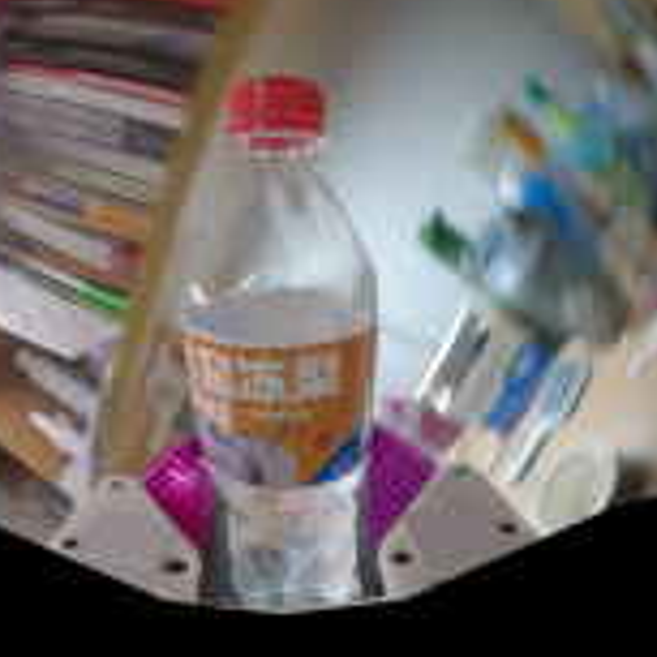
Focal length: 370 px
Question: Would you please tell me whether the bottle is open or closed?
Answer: The bottle is closed, with its cap on.

Question: Checking: how far is the cluttered table seen at (599,225) from the pale wall seen at (405,10)? Report lengths in centimetres. Leave out the unit.
Answer: 39.9

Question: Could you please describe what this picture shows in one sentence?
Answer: A gripper with purple ridged fingers is holding a clear bottle with an orange label, with a cluttered table, a pale wall and a stack of books or papers blurred in the background.

Question: Depth reading at the cluttered table seen at (599,225)? Report lengths in centimetres. Leave out the unit.
Answer: 32.2

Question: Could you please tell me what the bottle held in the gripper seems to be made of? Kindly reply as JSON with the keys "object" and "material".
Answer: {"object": "bottle", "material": "clear plastic"}

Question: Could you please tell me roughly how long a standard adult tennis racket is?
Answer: A standard adult tennis racket is about 68 to 69 centimetres (27 inches) long.

